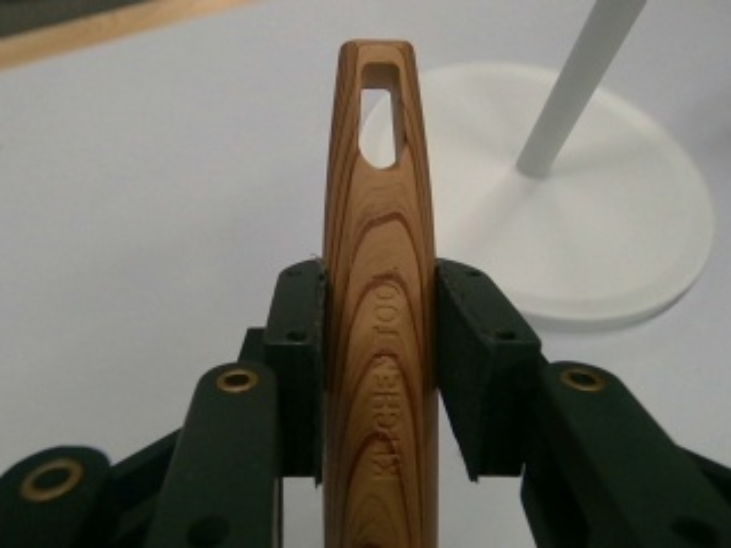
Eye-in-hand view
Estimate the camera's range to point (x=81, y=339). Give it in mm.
approximately 213 millimeters
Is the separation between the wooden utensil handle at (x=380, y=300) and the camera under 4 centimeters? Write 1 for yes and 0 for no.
0
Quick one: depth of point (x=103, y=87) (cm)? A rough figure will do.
approximately 31 centimeters
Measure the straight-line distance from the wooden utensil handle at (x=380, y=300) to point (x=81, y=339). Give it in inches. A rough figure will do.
approximately 7 inches
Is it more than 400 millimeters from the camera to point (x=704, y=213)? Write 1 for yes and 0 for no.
0
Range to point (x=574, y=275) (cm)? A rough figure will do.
approximately 26 centimeters
